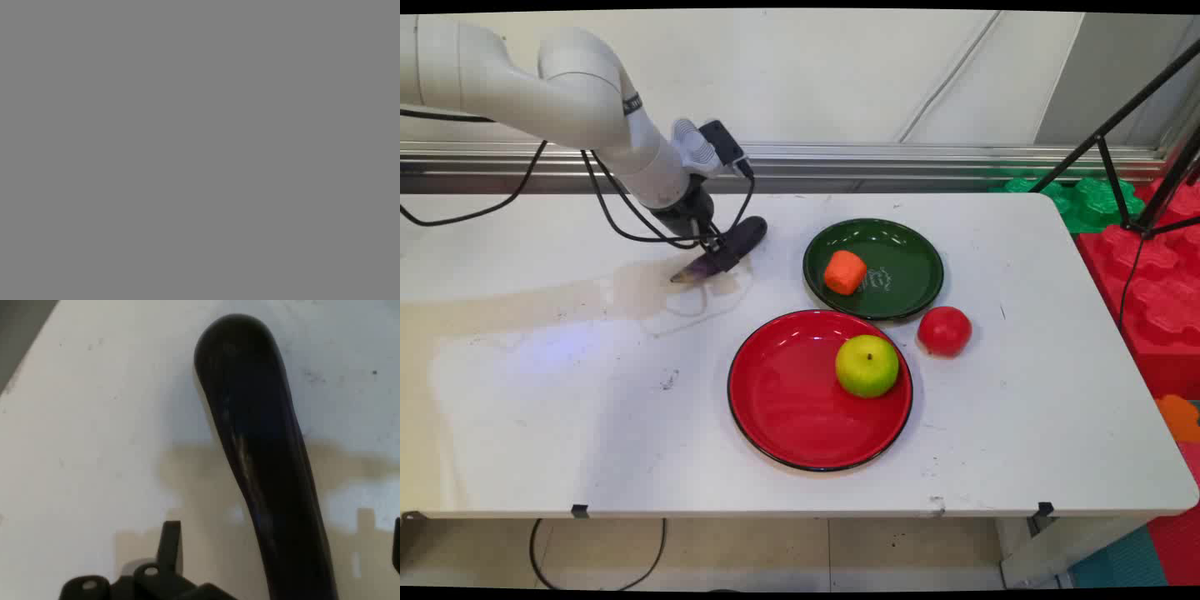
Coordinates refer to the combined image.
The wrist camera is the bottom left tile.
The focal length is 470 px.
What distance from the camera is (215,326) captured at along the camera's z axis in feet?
0.754

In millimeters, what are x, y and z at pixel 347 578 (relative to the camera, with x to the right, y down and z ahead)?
(72, 62, 233)

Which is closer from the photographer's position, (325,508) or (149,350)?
(325,508)

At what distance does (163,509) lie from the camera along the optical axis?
10.26 inches

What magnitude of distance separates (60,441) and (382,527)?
18.2 centimetres

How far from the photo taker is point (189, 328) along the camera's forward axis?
0.877 ft

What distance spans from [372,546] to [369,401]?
0.071 m

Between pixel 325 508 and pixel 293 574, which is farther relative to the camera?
pixel 325 508

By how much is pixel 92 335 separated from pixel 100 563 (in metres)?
0.132

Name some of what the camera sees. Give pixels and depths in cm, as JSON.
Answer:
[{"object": "eggplant", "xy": [260, 442], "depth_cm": 21.2}]

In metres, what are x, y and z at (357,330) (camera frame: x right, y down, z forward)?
(0.080, -0.061, 0.243)

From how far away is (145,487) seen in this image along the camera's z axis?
265mm

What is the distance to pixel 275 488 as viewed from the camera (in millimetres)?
210

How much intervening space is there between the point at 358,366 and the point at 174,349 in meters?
0.099

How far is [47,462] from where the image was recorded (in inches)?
11.11

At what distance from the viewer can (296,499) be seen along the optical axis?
209 millimetres

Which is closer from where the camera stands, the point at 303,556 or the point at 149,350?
the point at 303,556

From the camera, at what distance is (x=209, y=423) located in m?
0.259
